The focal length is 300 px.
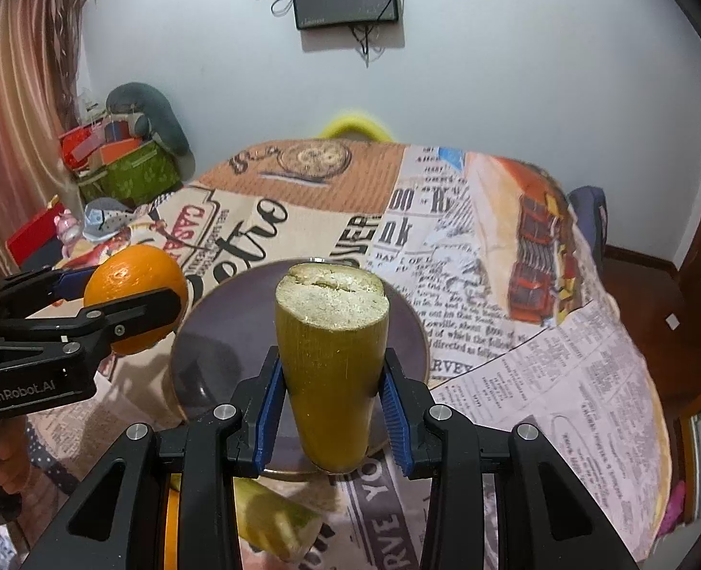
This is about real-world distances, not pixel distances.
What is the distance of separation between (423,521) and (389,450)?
0.06 metres

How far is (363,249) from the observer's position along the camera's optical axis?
1.080 ft

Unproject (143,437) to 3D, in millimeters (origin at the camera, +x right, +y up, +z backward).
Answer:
(-55, -42, -58)

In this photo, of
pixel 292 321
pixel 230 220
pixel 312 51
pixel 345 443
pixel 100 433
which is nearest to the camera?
pixel 292 321

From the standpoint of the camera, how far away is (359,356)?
0.09m

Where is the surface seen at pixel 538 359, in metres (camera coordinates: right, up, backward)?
(0.157, -0.061, -0.205)

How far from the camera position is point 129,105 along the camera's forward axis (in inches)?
38.66

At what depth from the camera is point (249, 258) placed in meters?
0.33

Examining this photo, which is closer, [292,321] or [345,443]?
[292,321]

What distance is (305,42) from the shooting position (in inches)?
35.53

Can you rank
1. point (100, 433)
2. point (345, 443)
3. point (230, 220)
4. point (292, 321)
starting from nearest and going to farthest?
point (292, 321), point (345, 443), point (100, 433), point (230, 220)

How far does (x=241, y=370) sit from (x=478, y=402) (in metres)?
0.18

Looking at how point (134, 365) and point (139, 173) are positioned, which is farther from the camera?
point (139, 173)

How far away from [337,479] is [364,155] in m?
0.49

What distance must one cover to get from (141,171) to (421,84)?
1.35 metres

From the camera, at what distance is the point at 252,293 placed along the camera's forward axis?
25.8cm

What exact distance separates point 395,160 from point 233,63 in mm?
1107

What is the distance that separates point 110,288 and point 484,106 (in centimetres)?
128.9

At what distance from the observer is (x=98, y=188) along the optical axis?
102.2 cm

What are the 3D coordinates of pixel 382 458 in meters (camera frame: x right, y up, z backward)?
(0.022, -0.111, -0.167)

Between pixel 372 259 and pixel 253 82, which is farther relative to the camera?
pixel 253 82

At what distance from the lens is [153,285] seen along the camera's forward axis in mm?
124

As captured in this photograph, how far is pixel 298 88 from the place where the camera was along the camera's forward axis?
1.05 m
